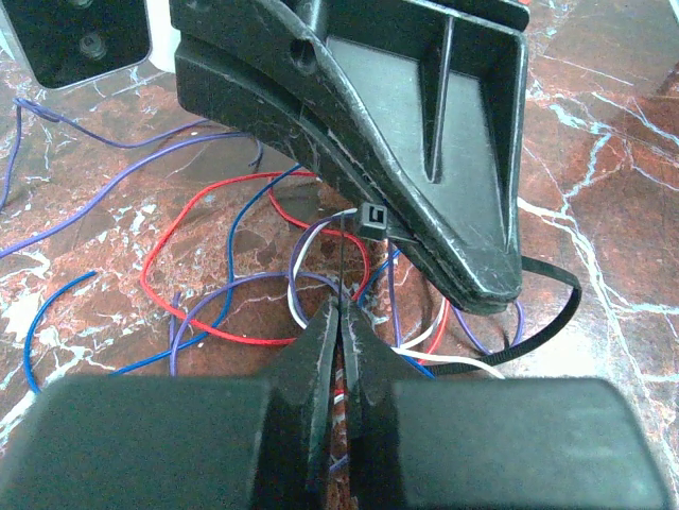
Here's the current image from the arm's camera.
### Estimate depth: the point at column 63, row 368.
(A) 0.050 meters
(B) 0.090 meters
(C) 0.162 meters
C

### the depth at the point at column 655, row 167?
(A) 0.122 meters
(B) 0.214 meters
B

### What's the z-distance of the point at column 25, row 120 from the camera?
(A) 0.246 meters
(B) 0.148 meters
A

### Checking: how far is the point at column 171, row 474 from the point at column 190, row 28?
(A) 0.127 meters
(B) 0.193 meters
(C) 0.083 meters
A

